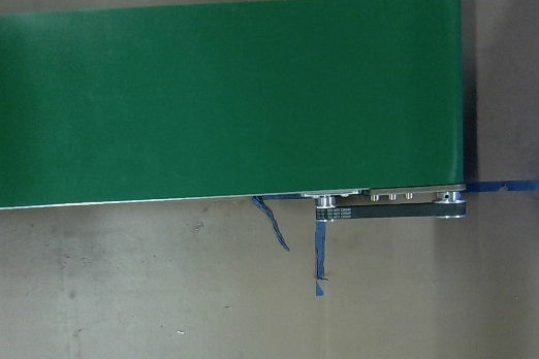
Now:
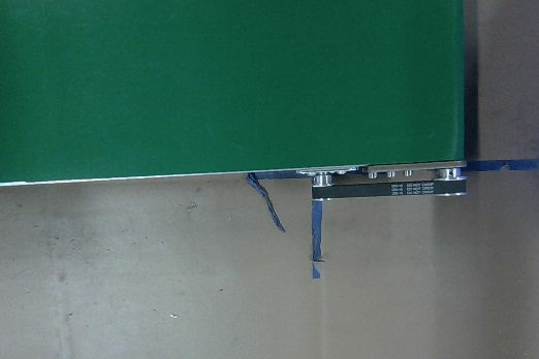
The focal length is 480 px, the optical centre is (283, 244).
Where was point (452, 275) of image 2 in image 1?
[453, 293]
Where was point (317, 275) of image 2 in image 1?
[321, 293]
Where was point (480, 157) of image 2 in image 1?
[479, 178]
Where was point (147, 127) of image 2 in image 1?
[157, 152]
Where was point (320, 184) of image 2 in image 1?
[324, 205]
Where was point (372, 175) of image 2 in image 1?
[374, 198]
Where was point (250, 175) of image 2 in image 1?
[256, 197]
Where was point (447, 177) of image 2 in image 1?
[447, 200]
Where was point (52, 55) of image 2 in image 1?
[66, 83]
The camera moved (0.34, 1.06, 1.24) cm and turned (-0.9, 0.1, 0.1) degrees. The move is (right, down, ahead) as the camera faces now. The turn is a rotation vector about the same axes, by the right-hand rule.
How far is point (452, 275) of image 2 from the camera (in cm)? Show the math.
Match in image 1: (453, 293)
Lens distortion: small
Without the rotation = (453, 293) rotated by (0.9, -0.1, -0.1) degrees = (452, 285)
Disparity in y = 285 - 275 = 10 px
Pixels from centre = 285 - 244 = 41 px
Depth = (focal length × move down - pixels from centre × move ahead) / disparity = (480 × 1.06 - 41 × 1.24) / 10 = (508.8 - 50.84) / 10 = 457.96 / 10 = 45.8 cm
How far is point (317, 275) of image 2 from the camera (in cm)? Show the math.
Match in image 1: (321, 293)
Lens distortion: small
Without the rotation = (321, 293) rotated by (0.9, -0.1, -0.1) degrees = (320, 285)
Disparity in y = 285 - 275 = 10 px
Pixels from centre = 285 - 244 = 41 px
Depth = (focal length × move down - pixels from centre × move ahead) / disparity = (480 × 1.06 - 41 × 1.24) / 10 = (508.8 - 50.84) / 10 = 457.96 / 10 = 45.8 cm
